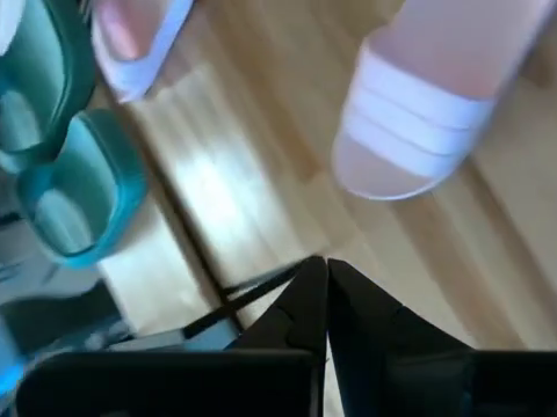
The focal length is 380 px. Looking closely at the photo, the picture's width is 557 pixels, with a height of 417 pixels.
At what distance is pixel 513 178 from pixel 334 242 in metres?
0.187

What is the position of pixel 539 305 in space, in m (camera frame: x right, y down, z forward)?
(0.209, 0.078, 0.287)

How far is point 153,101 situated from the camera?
0.559m

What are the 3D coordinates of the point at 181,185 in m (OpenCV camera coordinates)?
(-0.145, -0.034, 0.574)

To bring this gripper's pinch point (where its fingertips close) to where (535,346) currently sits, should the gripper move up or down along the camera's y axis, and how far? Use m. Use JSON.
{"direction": "down", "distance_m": 0.095}

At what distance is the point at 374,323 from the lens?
6.6 centimetres

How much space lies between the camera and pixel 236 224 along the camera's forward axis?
20.29 inches

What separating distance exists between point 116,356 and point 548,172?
0.307 m

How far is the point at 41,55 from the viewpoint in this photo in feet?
1.102

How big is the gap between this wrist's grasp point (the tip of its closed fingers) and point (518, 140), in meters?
0.233

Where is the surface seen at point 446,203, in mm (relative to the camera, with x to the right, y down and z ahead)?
(144, -4, 313)

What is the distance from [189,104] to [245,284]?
259 mm

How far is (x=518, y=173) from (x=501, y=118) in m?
0.043

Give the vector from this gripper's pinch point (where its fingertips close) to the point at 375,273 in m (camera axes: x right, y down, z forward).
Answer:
(0.085, 0.048, 0.276)

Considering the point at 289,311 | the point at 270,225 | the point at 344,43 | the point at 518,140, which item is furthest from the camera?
the point at 270,225

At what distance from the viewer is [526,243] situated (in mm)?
280

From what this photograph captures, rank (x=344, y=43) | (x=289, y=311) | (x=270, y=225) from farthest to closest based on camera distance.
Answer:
(x=270, y=225), (x=344, y=43), (x=289, y=311)

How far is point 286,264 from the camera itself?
47.2cm

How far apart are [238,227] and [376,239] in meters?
0.208

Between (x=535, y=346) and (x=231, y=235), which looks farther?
(x=231, y=235)

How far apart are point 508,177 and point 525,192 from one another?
16 mm

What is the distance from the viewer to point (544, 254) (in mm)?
273

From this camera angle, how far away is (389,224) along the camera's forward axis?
356 millimetres

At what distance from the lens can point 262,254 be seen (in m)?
0.496

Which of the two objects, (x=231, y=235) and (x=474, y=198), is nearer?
(x=474, y=198)

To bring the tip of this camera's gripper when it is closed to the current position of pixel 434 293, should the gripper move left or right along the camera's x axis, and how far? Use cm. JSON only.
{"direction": "right", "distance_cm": 13.1}

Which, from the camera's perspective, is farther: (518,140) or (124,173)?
(124,173)
